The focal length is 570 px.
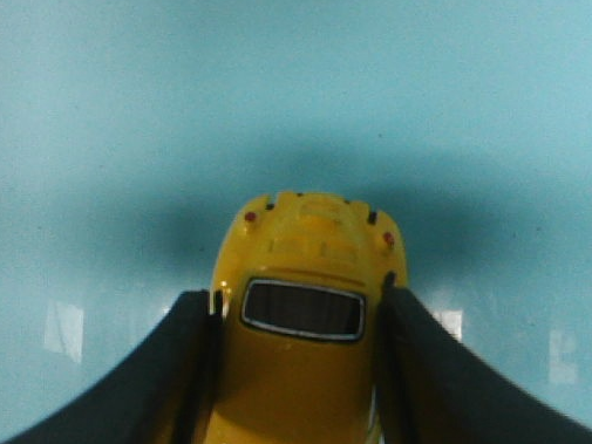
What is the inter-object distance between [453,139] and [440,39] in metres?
0.033

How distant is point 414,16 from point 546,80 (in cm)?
4.7

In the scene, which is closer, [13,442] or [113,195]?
[13,442]

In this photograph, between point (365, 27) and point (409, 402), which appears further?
point (365, 27)

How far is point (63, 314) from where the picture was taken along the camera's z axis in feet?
0.635

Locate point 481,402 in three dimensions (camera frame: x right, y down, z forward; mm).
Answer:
(24, 24, 78)

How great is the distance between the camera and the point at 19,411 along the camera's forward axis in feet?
0.643

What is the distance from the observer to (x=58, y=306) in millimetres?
193

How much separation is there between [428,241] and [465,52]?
0.063 metres

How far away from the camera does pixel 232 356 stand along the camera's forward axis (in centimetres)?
11.8

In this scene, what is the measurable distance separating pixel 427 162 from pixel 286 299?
0.089 m

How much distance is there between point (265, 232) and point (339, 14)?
0.296 feet

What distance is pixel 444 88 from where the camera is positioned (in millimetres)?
186

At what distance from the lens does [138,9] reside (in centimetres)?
18.7

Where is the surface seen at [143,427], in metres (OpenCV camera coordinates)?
(-0.019, 0.025, 0.072)

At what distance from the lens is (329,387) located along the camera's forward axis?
116 mm

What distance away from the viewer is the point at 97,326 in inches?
7.62

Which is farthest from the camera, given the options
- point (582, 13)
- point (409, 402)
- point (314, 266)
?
point (582, 13)

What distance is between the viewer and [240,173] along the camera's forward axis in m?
0.189

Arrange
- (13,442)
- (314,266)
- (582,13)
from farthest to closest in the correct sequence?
1. (582,13)
2. (314,266)
3. (13,442)

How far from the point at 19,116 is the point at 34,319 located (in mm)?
67

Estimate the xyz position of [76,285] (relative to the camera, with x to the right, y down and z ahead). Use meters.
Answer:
(-0.073, 0.021, 0.193)
